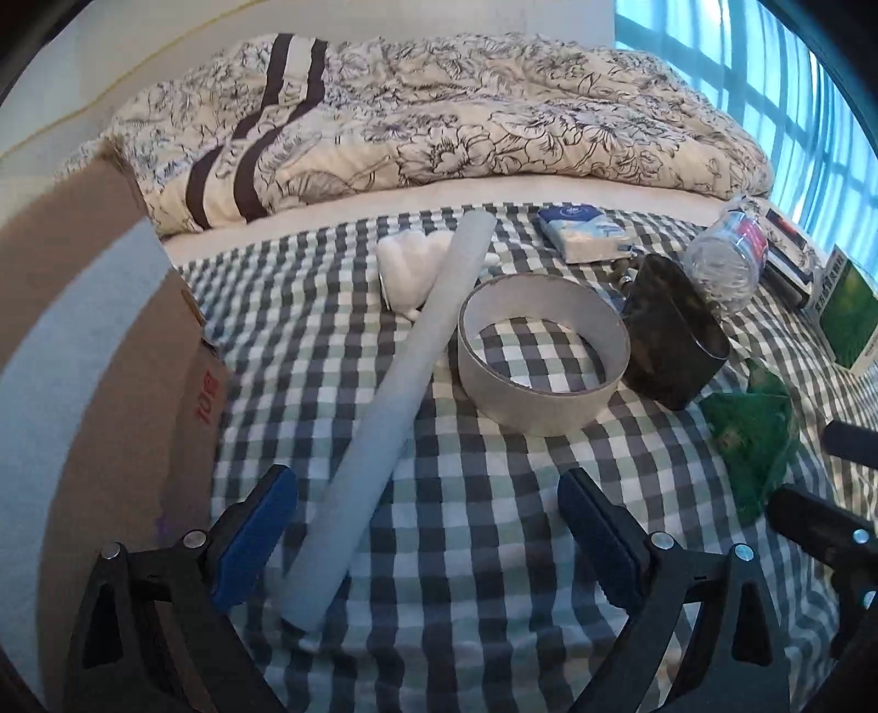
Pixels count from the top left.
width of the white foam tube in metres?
0.020 m or so.

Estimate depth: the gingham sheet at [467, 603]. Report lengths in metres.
0.091 m or so.

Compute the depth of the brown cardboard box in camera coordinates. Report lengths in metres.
Roughly 0.088 m.

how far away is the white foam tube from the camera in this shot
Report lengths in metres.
Maybe 0.098 m.

